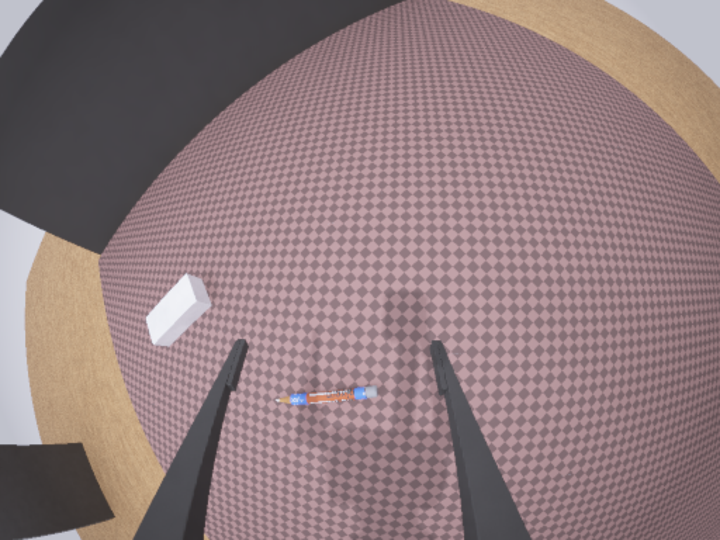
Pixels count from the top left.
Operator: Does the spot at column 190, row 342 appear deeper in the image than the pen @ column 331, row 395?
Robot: Yes.
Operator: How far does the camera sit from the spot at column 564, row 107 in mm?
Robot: 260 mm.
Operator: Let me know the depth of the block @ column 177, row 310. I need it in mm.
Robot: 273 mm.
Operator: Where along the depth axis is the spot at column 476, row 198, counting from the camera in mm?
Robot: 256 mm.
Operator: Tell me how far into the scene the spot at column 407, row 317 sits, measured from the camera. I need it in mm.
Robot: 242 mm.
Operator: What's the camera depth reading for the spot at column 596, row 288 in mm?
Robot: 203 mm.
